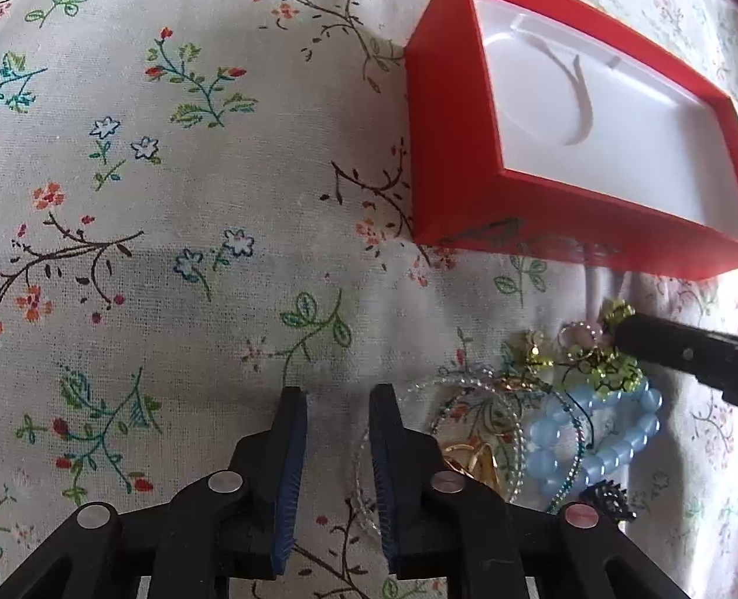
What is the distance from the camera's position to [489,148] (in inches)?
3.91

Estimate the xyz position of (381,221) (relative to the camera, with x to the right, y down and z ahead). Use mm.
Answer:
(4, -26, 140)

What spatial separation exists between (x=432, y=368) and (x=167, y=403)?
0.272 ft

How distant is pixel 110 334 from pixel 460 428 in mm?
113

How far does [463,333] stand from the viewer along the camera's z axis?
0.476ft

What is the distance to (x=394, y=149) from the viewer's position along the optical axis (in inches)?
5.82

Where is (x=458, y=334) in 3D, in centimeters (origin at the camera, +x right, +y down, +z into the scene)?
(3.1, 1.2, 14.5)

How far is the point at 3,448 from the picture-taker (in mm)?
84

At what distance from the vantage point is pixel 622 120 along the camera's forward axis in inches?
5.76

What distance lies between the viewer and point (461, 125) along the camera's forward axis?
11.4 centimetres

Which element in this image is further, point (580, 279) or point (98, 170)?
point (580, 279)

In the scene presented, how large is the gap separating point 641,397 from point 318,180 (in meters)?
0.173

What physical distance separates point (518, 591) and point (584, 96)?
16.8cm

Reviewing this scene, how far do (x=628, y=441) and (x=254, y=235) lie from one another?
17.8cm

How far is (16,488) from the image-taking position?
8.3 centimetres

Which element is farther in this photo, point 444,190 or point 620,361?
point 620,361

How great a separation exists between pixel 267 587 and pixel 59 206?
131 millimetres

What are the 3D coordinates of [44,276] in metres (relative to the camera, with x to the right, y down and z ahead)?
(-0.093, -0.006, 0.097)

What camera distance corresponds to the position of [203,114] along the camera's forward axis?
0.406 ft

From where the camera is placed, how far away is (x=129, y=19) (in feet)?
0.388

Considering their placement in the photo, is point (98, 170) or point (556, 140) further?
point (556, 140)
